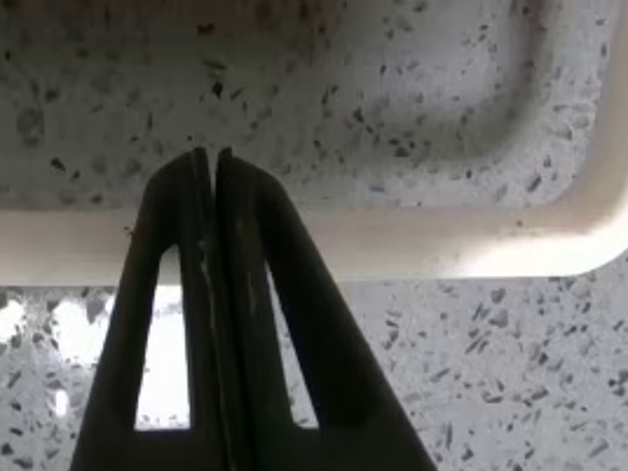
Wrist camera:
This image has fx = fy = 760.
Estimate the depth separation of pixel <526, 429> relative to pixel <448, 212>. (in mm) A rough figure will do.
36
Which is further off, pixel <429, 448> or pixel <523, 62>?
pixel <429, 448>
Checking: how far is pixel <427, 359> from my camera right now? (in mm) A rough figure will do.
159
For pixel <209, 87> and pixel <369, 397>, which is farther from the camera?
pixel <209, 87>
How far is pixel <448, 212> away from pixel <427, 359>? (in mm) A rough figure will do.
37
How distant is pixel <369, 397> from pixel <526, 429>? (in mm) A rough figure will do.
96
If you stretched a string from pixel <523, 62> straight to pixel <209, 87>, how long would it be? (in mm) A rough figure will do.
55
